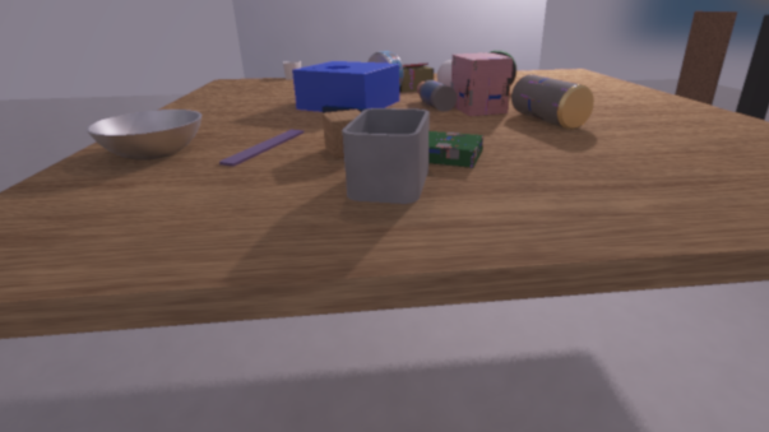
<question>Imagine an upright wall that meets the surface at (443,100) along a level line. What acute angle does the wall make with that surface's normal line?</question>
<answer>90°</answer>
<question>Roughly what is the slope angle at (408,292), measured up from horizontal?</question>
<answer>90°</answer>
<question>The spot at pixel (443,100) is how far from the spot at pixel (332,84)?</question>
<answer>7.6 in</answer>
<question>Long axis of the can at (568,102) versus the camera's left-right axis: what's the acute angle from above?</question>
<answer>70°</answer>
